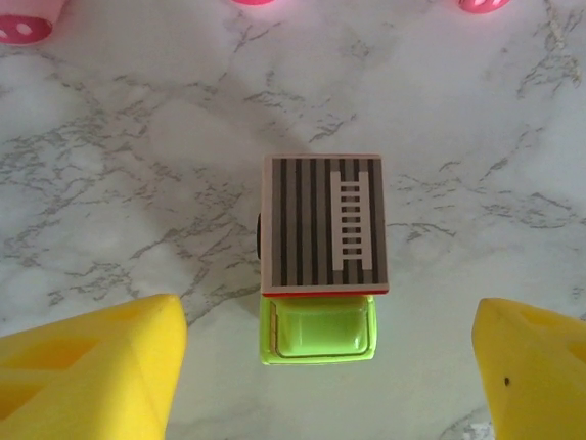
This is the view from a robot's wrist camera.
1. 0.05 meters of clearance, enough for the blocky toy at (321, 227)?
yes
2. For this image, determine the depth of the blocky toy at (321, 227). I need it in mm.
I'd estimate 81 millimeters.
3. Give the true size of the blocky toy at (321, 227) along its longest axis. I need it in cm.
Probably 4.5 centimeters.
